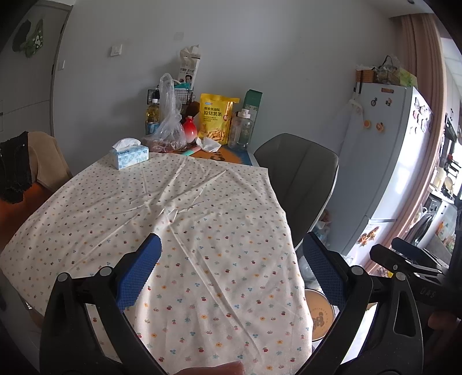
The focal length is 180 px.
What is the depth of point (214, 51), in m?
0.90
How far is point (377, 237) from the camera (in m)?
0.93
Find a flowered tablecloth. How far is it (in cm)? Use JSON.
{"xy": [179, 219], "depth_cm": 39.2}
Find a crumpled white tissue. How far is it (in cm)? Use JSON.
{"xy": [208, 143], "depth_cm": 90.9}
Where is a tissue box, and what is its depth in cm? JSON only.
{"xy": [129, 155], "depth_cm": 55.6}
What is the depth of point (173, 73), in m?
0.96
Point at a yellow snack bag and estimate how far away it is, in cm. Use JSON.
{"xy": [216, 117], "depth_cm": 90.3}
